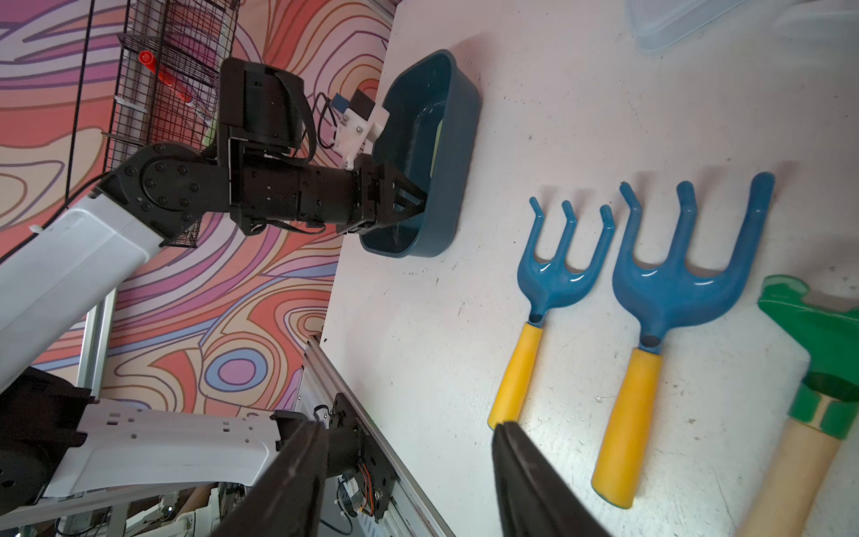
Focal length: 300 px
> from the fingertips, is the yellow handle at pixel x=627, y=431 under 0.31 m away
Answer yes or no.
yes
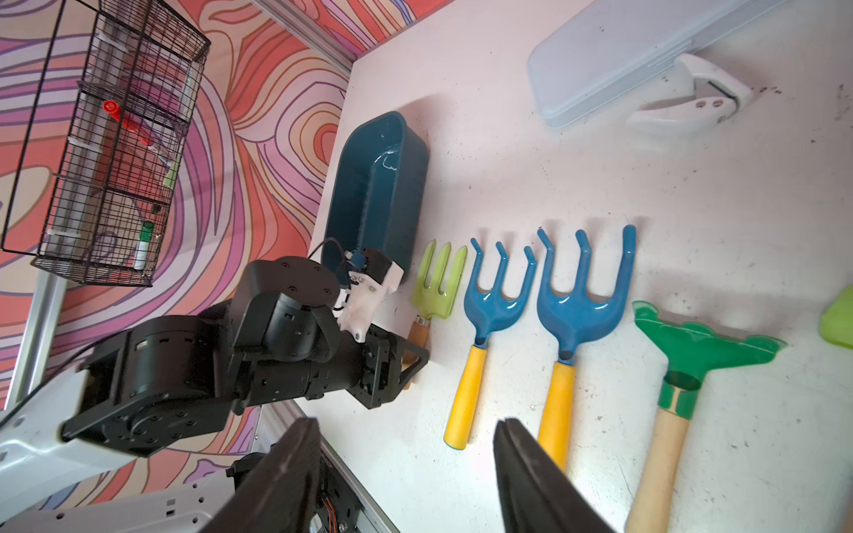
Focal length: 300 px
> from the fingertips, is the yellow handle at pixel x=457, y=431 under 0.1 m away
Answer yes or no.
no
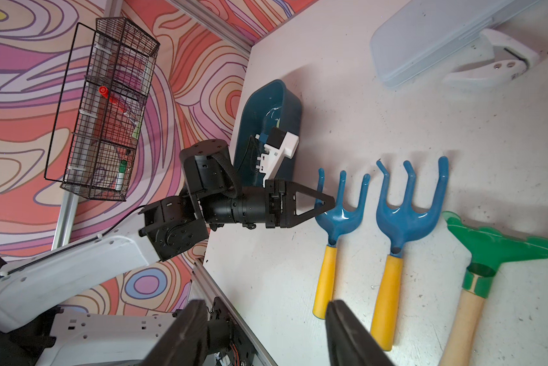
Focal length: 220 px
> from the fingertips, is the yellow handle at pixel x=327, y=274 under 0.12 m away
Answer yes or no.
no
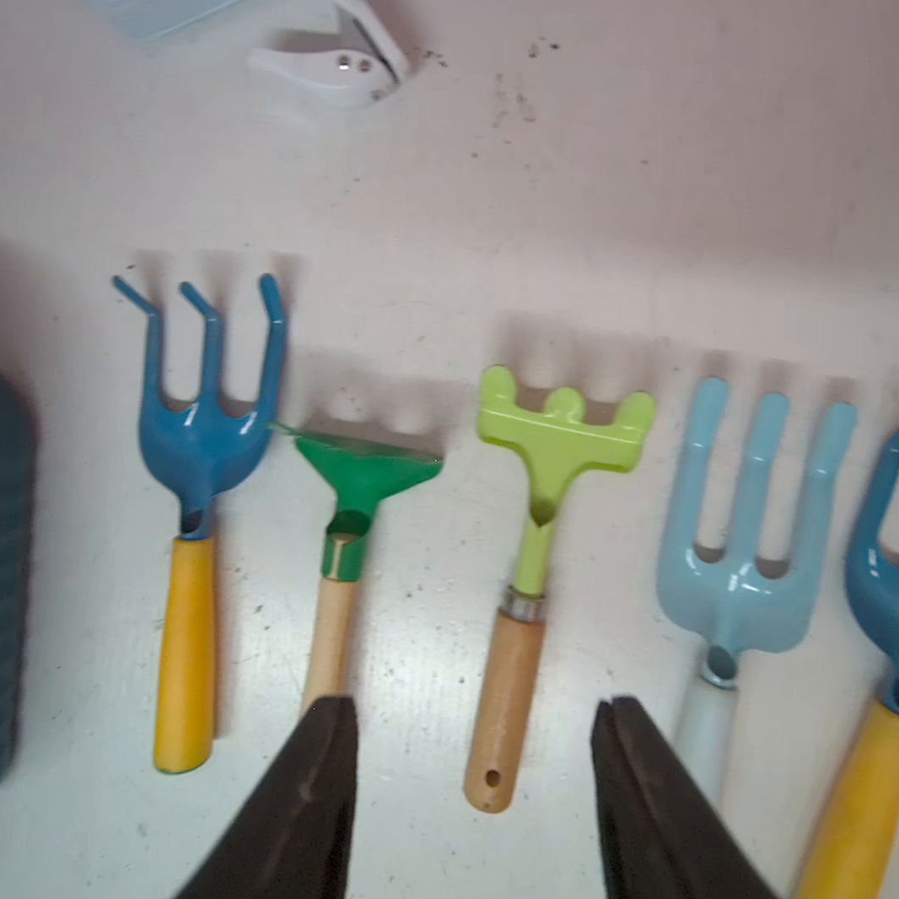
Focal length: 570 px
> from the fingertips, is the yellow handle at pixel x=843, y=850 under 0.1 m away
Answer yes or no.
no
